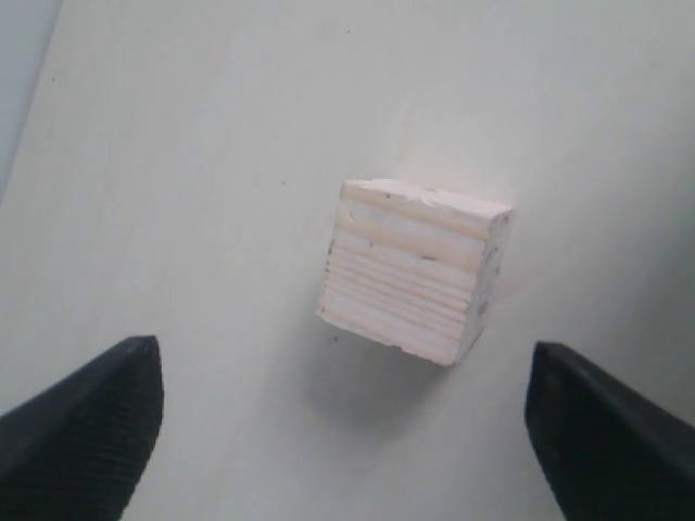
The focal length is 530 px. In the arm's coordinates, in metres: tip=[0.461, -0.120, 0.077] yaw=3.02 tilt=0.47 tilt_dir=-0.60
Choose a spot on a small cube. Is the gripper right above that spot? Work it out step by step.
Small cube: at (416, 252)
Where the gripper would land: (417, 317)
Offset right in the picture: about -0.001 m
Offset up in the picture: about 0.020 m
Picture right, in the arm's axes = (cos(yaw), sin(yaw)) = (cos(3.02), sin(3.02)) = (-0.993, 0.121)
Picture up, in the arm's axes = (-sin(yaw), cos(yaw)) = (-0.121, -0.993)
Move = offset right * picture right + offset up * picture up = -0.001 * (-0.993, 0.121) + 0.020 * (-0.121, -0.993) = (-0.001, -0.020) m
Goal = tip + move = (0.461, -0.120) + (-0.001, -0.020) = (0.460, -0.140) m
Distance to move = sqrt((-0.001)^2 + (-0.020)^2) = 0.02002 m
Lined up (within 0.02 m)? 0.02002 >= 0.02, so no
